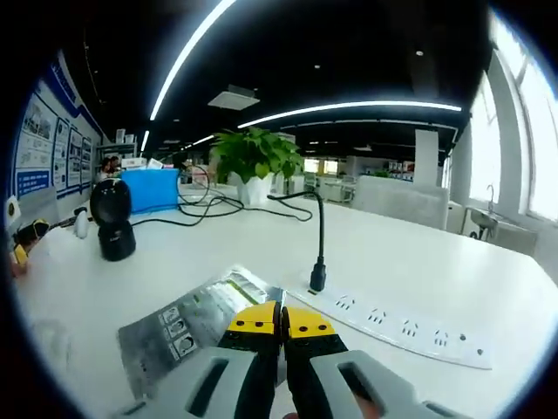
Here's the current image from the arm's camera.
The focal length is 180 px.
farther from camera (the surface at (x=172, y=209) vs the surface at (x=436, y=150)) ... The surface at (x=436, y=150).
camera range gap the surface at (x=254, y=91) over the surface at (x=348, y=247) ... 113.7in.
which farther the surface at (x=221, y=165) vs the surface at (x=202, y=273) ... The surface at (x=221, y=165).
distance from camera to the surface at (x=163, y=108) ... 135.4in.
